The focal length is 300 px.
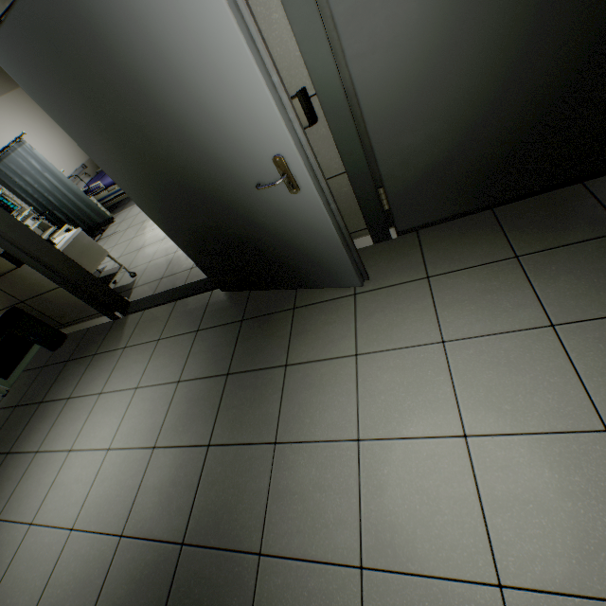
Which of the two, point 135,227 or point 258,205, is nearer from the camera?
point 258,205

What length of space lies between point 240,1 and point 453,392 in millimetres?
1881

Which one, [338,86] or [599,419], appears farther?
[338,86]

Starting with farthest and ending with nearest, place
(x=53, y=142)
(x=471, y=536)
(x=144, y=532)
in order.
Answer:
1. (x=53, y=142)
2. (x=144, y=532)
3. (x=471, y=536)

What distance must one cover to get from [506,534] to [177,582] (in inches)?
61.2

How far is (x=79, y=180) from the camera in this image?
22.9ft

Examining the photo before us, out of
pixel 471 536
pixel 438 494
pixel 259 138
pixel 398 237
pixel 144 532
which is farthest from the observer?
pixel 398 237

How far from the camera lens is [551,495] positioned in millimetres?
1140

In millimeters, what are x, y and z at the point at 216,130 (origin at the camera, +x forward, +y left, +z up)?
(1521, 435, 867)

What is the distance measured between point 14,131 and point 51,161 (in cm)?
70

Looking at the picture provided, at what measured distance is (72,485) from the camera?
2.29 meters

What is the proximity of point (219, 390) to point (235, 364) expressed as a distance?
22cm

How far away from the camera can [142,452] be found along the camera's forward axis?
2178 millimetres

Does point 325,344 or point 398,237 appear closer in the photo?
point 325,344

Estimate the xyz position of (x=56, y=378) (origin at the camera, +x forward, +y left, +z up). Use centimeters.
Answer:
(343, 279, -85)

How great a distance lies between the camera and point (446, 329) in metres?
1.73

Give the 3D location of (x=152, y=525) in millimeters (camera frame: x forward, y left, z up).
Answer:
(1789, 886, -1317)

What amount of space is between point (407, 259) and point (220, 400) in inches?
65.9

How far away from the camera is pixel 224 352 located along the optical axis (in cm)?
244

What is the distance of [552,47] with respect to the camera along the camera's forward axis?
1446 millimetres

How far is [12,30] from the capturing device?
1441 mm

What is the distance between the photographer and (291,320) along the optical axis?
2326 millimetres

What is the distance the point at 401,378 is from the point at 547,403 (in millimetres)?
632
